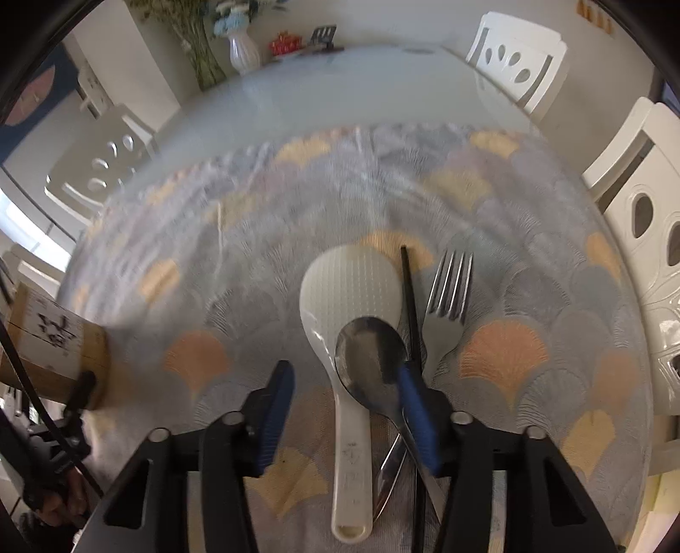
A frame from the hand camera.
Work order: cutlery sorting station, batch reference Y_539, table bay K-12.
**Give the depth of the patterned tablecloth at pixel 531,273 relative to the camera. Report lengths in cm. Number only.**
15

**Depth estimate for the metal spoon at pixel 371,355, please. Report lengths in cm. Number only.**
12

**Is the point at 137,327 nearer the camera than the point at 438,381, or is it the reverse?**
point at 438,381

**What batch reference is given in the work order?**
Y_539

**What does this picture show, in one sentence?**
It shows a robot-style gripper over a pile of eating and serving utensils on a table with a patterned cloth.

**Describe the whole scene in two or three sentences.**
A table partly covered by a grey cloth with a fan-shaped pattern holds a small pile of utensils, including a white rice paddle, a spoon, a fork and something thin and black. Dark gripper fingers with blue tips reach in from the bottom of the view. White chairs stand around the table, and a vase and some plant stems are at the far end.

